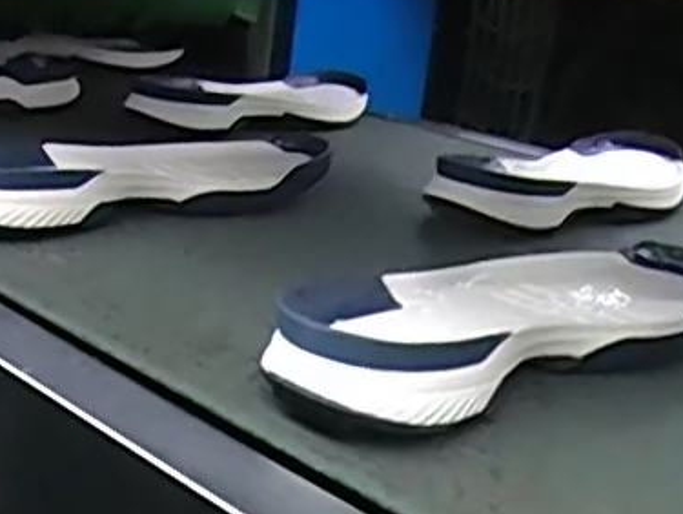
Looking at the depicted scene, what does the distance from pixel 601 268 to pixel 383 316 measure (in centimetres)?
21.5

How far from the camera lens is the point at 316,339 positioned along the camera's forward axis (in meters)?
0.48

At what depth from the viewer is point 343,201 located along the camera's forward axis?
864 mm

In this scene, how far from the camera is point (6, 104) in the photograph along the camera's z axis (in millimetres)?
1080

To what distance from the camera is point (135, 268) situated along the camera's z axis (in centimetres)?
69.7

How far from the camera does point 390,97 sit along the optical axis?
60.92 inches

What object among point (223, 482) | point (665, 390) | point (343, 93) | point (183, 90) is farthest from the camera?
point (343, 93)

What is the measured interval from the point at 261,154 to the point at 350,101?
40.2cm

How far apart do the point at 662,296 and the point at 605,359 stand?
0.10 meters

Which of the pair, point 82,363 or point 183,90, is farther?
point 183,90

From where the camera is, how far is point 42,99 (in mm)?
1105

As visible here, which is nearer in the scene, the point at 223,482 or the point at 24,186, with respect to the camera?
the point at 223,482

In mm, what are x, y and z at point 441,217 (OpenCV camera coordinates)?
(81, -32, 884)

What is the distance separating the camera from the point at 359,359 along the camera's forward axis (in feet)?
1.60

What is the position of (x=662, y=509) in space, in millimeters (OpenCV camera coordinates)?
(134, 105, 470)

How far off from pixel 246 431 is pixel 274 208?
0.36 metres

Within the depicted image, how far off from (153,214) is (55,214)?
8.2 cm

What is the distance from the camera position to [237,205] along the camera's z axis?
0.83 m

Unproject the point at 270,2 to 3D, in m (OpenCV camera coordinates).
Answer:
(-0.095, -0.341, 1.424)

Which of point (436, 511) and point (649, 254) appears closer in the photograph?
point (436, 511)

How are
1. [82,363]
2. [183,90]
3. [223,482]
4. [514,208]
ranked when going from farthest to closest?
[183,90], [514,208], [82,363], [223,482]

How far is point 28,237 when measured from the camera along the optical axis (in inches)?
27.76

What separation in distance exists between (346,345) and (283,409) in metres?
0.05
